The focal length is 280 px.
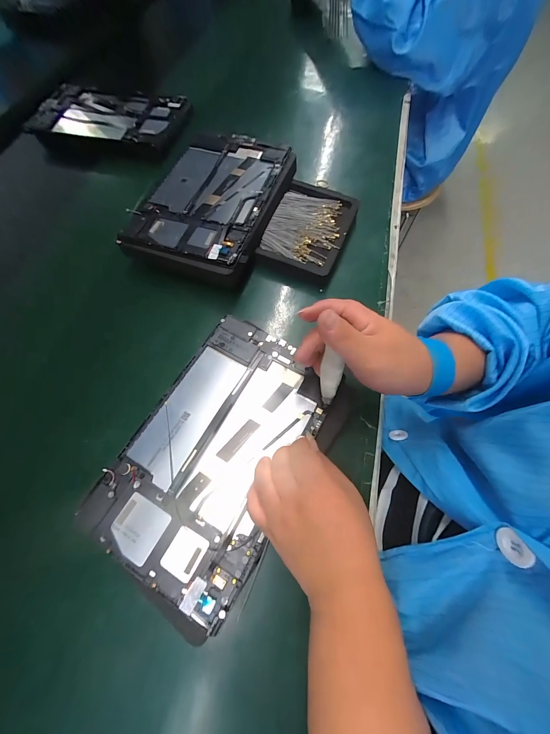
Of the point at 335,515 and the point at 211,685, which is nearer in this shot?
the point at 335,515

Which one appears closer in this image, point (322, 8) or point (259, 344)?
point (259, 344)

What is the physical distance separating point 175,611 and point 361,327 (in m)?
0.258

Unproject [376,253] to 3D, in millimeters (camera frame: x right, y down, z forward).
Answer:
(141, -158, 391)

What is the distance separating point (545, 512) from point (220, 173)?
1.551 ft

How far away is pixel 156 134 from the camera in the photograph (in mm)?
464

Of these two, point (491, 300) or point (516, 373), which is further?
point (491, 300)

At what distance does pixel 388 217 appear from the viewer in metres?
0.421

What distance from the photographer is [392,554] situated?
0.781 ft

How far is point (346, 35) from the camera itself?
603 millimetres

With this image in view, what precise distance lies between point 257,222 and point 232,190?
0.214ft

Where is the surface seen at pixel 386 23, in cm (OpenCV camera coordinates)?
(21.2, -65.2, 53.6)

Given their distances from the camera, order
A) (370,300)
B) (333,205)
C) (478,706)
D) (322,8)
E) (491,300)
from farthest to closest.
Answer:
(322,8), (333,205), (370,300), (491,300), (478,706)

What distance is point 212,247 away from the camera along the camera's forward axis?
0.327 metres

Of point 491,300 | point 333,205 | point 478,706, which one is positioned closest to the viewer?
point 478,706

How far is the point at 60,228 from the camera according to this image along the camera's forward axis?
502 mm

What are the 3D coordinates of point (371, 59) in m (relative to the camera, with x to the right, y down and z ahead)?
(0.203, -0.647, 0.594)

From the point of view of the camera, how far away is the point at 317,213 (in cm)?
39.4

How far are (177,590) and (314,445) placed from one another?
15.5cm

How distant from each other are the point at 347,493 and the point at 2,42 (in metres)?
1.516

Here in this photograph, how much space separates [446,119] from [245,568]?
0.997 m

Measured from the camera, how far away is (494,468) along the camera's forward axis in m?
0.198

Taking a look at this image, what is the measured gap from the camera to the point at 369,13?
1.814 feet
